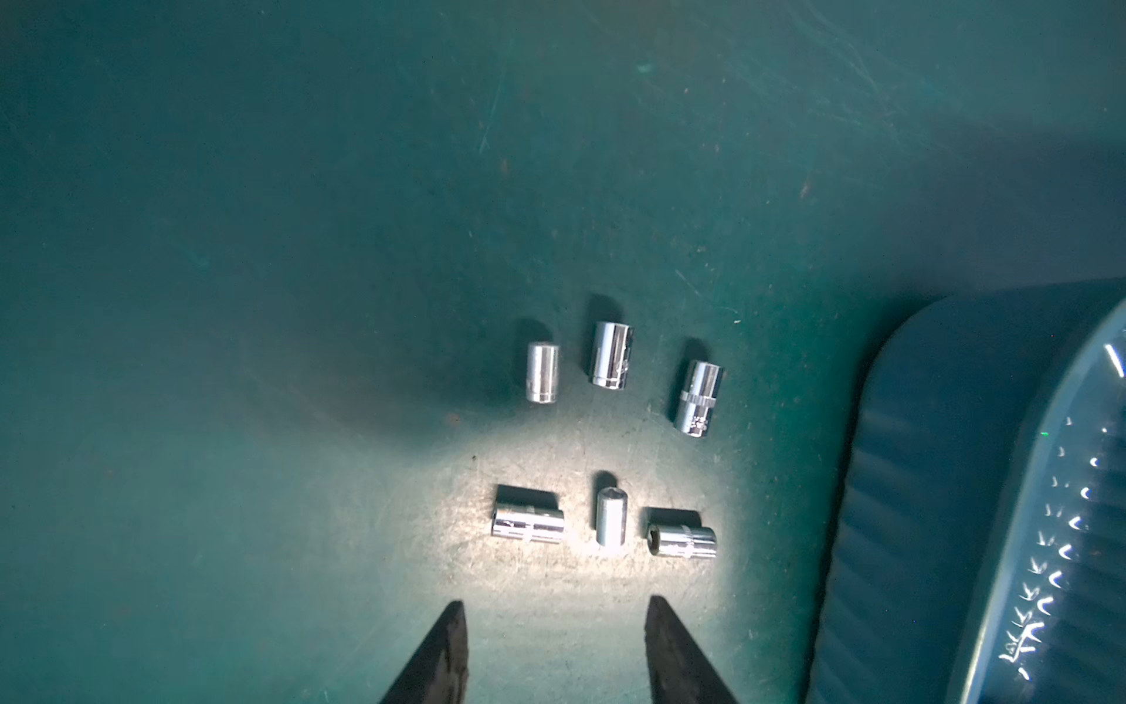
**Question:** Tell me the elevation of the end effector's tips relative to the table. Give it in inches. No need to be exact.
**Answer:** 2 in.

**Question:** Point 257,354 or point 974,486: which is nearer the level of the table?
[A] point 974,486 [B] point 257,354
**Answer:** B

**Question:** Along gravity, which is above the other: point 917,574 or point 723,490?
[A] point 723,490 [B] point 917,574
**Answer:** B

